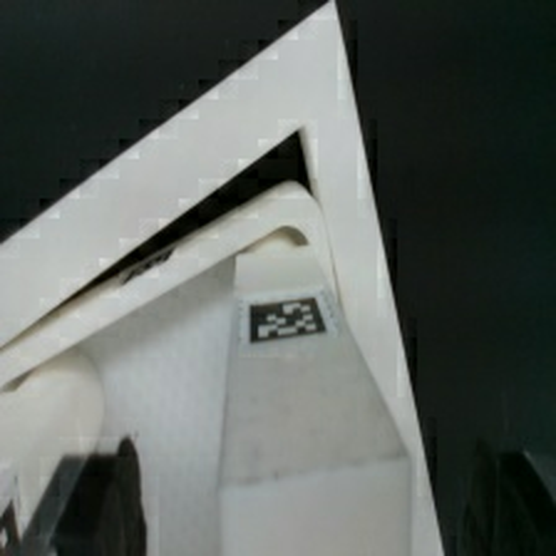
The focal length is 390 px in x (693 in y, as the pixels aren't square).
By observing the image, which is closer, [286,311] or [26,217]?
[286,311]

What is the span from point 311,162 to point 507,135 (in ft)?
0.34

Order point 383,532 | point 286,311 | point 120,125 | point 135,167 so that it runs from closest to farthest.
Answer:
point 383,532 < point 286,311 < point 135,167 < point 120,125

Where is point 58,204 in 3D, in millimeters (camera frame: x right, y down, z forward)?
(-85, -15, 151)

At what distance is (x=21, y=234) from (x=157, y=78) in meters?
0.06

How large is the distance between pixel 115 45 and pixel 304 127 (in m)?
0.09

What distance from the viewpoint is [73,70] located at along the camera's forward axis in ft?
0.56

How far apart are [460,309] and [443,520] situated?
6.6 cm

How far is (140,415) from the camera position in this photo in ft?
0.62

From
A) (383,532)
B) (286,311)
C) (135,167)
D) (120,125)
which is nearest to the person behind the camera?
(383,532)

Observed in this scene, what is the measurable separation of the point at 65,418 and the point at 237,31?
0.12 m

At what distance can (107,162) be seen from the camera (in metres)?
0.17

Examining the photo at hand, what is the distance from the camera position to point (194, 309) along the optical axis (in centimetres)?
18.6

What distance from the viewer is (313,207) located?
0.16m

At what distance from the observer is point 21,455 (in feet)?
0.42

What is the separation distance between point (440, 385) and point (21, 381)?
193mm

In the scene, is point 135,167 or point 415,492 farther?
point 415,492

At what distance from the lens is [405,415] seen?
6.68 inches

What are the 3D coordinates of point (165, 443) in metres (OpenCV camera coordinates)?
(-0.057, 0.047, 0.193)

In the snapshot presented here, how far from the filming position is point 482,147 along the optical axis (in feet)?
0.62

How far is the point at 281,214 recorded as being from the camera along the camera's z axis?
0.16 metres

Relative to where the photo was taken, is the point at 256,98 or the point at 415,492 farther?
the point at 415,492

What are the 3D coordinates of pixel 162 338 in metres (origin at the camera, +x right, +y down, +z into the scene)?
(-0.057, 0.017, 0.186)
